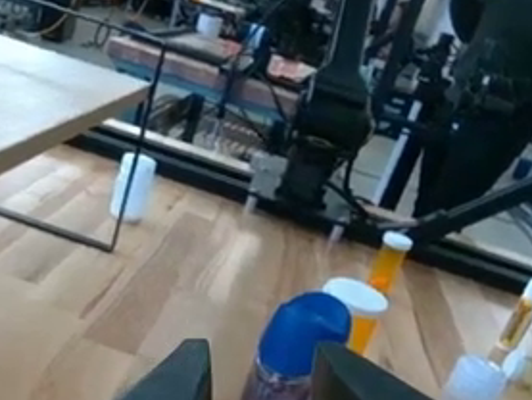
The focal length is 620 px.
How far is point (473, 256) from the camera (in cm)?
77.1
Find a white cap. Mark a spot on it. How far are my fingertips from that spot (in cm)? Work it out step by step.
Where the fingertips would meet: pixel (273, 372), depth ≈ 11.0 cm
White cap: pixel (371, 306), depth ≈ 42.7 cm
Forward = object depth - fingertip depth = 42.7 - 11.0 = 31.7 cm
Right of the fingertips ≈ 9.7 cm
Down from the fingertips ≈ 1.1 cm
Total distance = √(forward² + right² + down²) = √(31.7² + 9.7² + 1.1²) = 33.2 cm
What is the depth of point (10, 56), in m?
0.418
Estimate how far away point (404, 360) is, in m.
0.513
